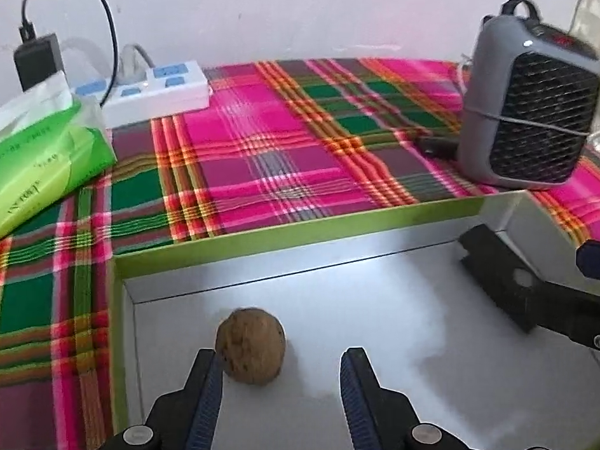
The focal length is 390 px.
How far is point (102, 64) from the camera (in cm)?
40.0
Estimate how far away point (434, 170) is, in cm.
28.3
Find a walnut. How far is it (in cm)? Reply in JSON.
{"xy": [250, 345], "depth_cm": 14.7}
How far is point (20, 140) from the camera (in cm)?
21.9
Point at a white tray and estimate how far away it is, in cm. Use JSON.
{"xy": [255, 242], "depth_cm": 18.0}
